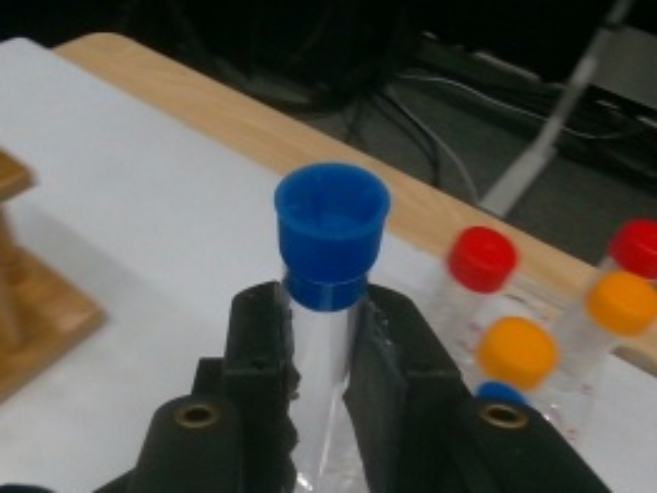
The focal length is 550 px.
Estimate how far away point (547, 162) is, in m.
1.596
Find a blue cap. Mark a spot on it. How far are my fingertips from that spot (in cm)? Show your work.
Where the fingertips would meet: at (306, 333), depth ≈ 11.2 cm
Blue cap: at (333, 197), depth ≈ 7.0 cm
Ahead = object depth − fingertip depth = 7.0 − 11.2 = -4.2 cm
Right of the fingertips ≈ 0.0 cm
Down from the fingertips ≈ -2.0 cm
Distance = √(ahead² + right² + down²) = √((-4.2)² + 0.0² + (-2.0)²) = 4.7 cm
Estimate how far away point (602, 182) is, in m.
1.567
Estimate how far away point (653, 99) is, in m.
1.370
